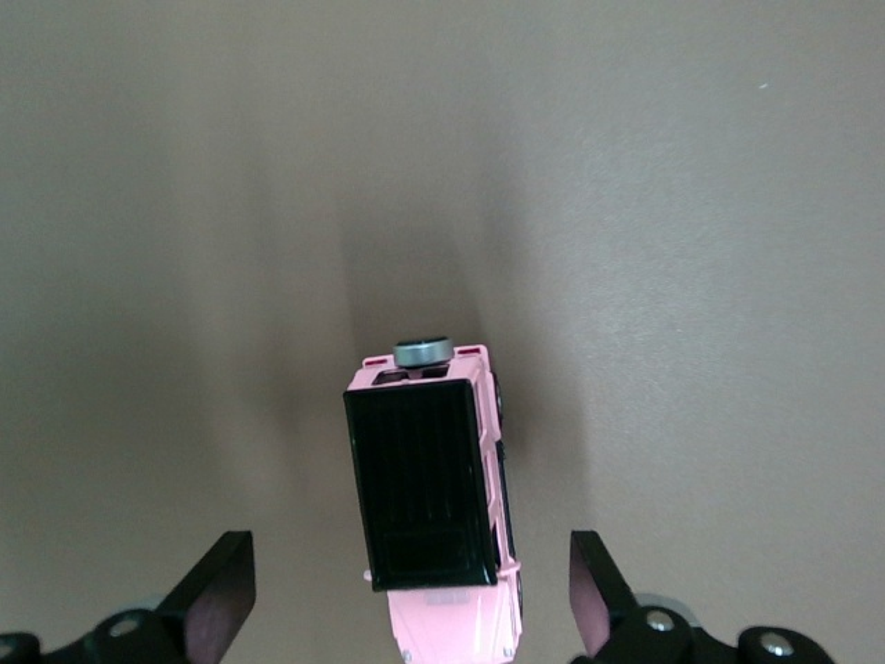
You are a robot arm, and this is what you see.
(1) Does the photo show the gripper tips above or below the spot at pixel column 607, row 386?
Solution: below
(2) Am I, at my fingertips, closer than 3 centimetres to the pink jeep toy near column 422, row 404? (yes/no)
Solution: no
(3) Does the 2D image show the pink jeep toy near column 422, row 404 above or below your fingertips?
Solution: above
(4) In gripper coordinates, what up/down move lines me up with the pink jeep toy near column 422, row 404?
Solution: up: 4.1 centimetres
